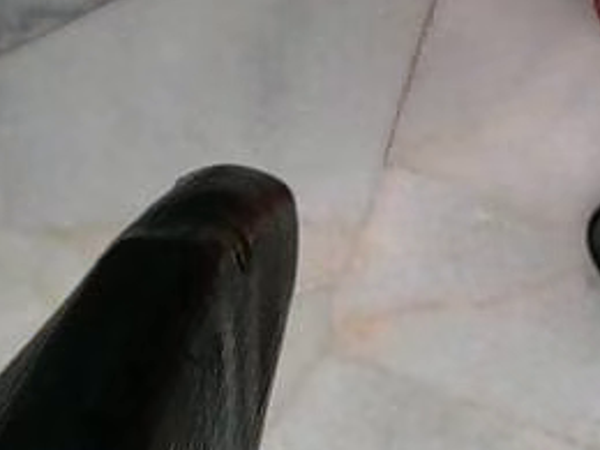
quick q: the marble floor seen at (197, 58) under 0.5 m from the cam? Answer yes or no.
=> No
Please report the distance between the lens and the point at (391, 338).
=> Roughly 66.6 cm
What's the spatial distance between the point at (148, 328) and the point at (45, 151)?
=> Roughly 67.6 cm
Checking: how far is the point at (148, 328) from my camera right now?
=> Roughly 7.1 cm
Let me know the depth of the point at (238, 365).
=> Roughly 8.5 cm
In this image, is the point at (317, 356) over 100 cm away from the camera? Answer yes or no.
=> No
